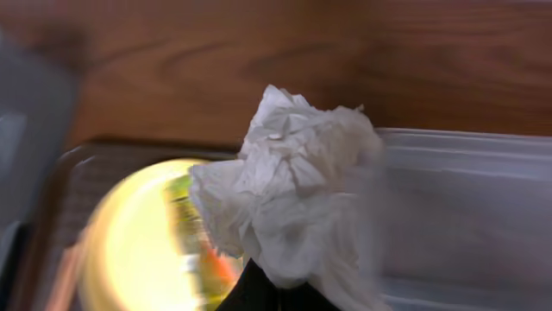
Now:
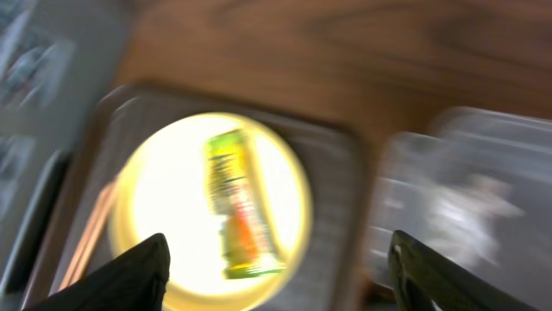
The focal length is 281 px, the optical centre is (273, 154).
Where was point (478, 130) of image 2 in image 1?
[398, 141]
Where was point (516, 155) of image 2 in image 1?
[429, 157]
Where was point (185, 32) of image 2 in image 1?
[134, 87]
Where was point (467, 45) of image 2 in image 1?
[377, 74]
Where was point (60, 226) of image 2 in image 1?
[22, 299]
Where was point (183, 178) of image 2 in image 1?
[150, 225]
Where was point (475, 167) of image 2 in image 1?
[401, 172]
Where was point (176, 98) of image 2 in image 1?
[133, 150]
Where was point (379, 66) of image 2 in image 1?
[311, 99]
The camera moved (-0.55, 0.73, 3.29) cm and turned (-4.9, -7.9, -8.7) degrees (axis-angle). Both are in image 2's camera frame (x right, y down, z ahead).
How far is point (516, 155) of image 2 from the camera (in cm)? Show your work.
Same point in image 1: (429, 157)
Lens distortion: small
Corrected for the turn = (429, 157) rotated by (4.9, 7.9, 8.7) degrees = (483, 161)
Disparity in x = 483 - 516 = -33 px
Pixels from centre = 483 - 273 = 210 px
Depth = (focal length * move right - pixels from centre * move ahead) / disparity = (281 * (-0.55) - 210 * 3.29) / (-33) = (-154.55 - 690.9) / (-33) = -845.45 / (-33) = 25.6 cm
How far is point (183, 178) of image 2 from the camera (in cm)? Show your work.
Same point in image 1: (150, 225)
Lens distortion: small
Corrected for the turn = (150, 225) rotated by (4.9, 7.9, 8.7) degrees = (188, 182)
Disparity in x = 188 - 183 = 5 px, too small to triangulate
Depth by eye ≈ 28.5 cm
